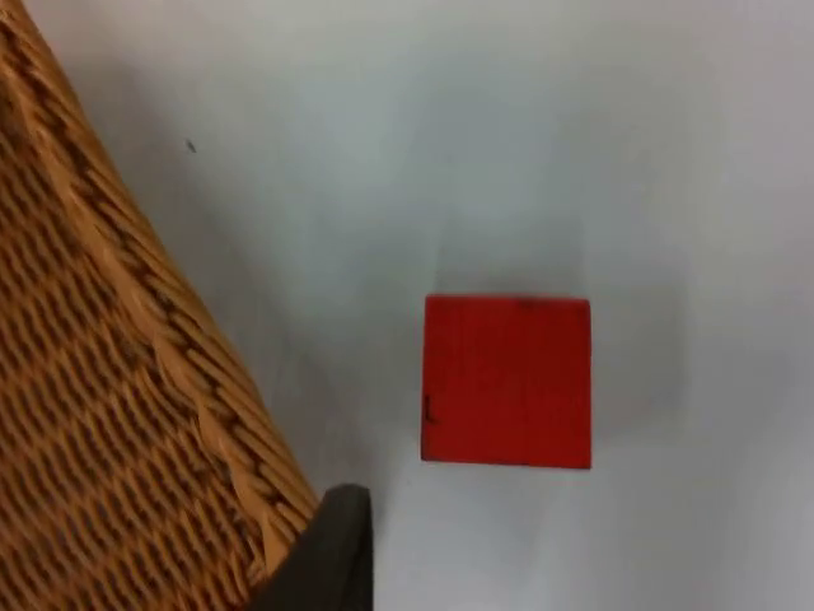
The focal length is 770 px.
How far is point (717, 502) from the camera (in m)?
0.256
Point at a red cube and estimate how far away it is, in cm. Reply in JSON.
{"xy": [506, 359], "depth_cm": 21.9}
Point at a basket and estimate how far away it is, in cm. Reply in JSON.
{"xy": [157, 493], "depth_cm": 26.0}
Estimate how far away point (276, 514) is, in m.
0.202
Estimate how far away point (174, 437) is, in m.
0.263
